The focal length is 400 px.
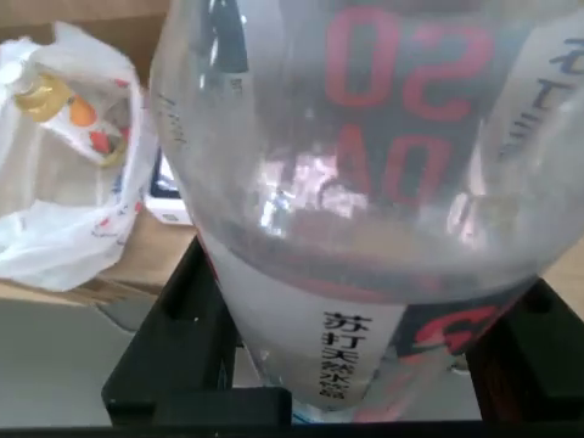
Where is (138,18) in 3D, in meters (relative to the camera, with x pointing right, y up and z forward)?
(-0.280, 0.366, 0.735)

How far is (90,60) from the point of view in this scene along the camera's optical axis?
1.814 feet

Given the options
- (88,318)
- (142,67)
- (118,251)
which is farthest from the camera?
(88,318)

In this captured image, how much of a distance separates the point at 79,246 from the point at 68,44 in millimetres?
269

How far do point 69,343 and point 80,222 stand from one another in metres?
1.027

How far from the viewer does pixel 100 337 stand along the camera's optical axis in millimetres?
1296

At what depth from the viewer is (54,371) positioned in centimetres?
129.7

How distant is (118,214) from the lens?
528 mm

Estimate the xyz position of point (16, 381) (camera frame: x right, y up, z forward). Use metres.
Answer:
(-0.886, -0.524, 1.315)

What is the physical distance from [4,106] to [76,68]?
11.2 cm

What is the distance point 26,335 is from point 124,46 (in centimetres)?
110.8

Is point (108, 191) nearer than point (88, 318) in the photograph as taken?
Yes

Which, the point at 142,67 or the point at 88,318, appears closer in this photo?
the point at 142,67

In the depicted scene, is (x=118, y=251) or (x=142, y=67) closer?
(x=118, y=251)

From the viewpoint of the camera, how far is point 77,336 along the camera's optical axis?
131.5cm

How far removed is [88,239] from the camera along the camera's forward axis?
517mm

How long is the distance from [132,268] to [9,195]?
20.5cm

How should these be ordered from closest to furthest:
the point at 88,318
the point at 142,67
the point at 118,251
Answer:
the point at 118,251, the point at 142,67, the point at 88,318

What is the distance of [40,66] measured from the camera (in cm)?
54.4

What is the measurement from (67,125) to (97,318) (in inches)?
37.53

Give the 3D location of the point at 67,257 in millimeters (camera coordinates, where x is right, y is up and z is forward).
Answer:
(-290, -50, 527)

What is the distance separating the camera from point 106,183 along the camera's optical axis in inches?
24.35

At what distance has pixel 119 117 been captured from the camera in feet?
2.028
